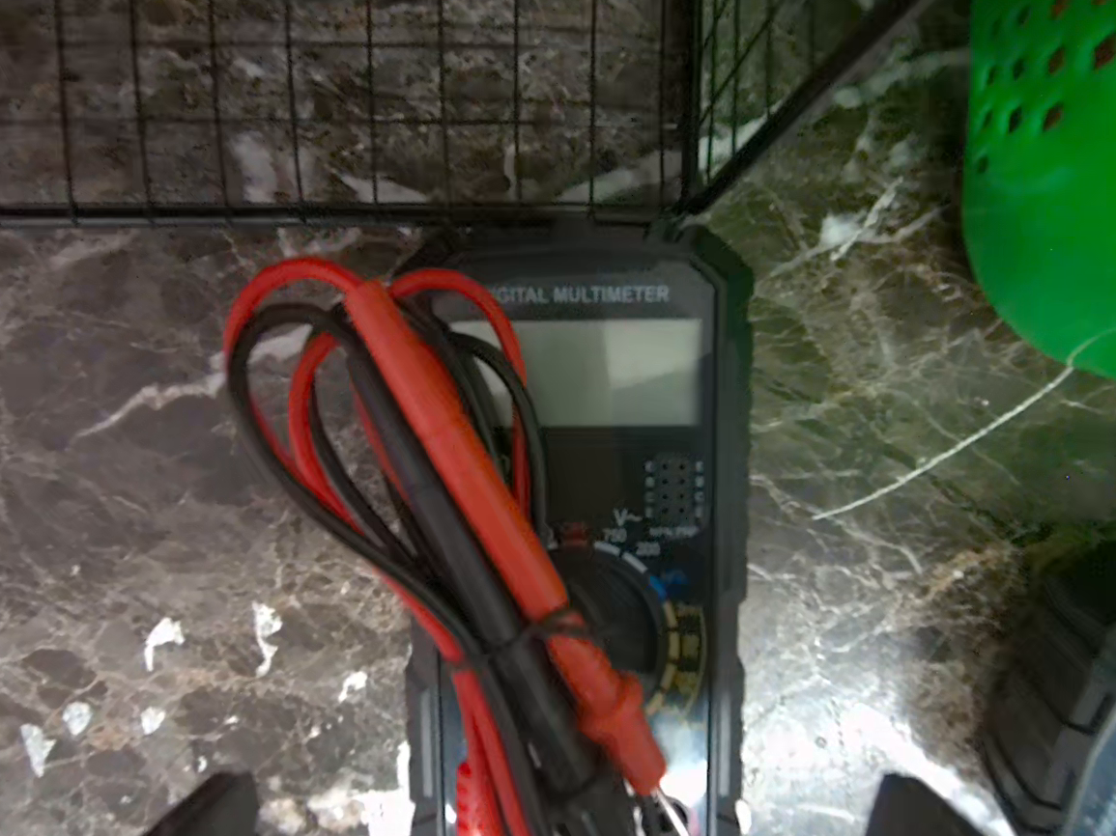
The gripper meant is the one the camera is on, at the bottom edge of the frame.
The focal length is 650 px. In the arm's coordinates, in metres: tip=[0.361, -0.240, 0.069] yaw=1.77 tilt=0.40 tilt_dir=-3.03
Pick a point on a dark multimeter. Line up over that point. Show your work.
Dark multimeter: at (698, 569)
Spot straight below the gripper: (558, 791)
Error right in the image ≈ 0.026 m
Error up in the image ≈ 0.027 m
Image right, in the arm's axes = (cos(yaw), sin(yaw)) = (cos(1.77), sin(1.77)) = (-0.198, 0.980)
Image up, in the arm's axes = (-sin(yaw), cos(yaw)) = (-0.980, -0.198)
Move = error right × image right + error up × image up = 0.026 × (-0.198, 0.980) + 0.027 × (-0.980, -0.198) = (-0.032, 0.020) m
Goal = tip + move = (0.361, -0.240) + (-0.032, 0.020) = (0.329, -0.220) m
Distance to move = √((-0.032)² + 0.020²) = 0.038 m
Lined up already (within 0.02 m)? 0.038 ≥ 0.02, so no
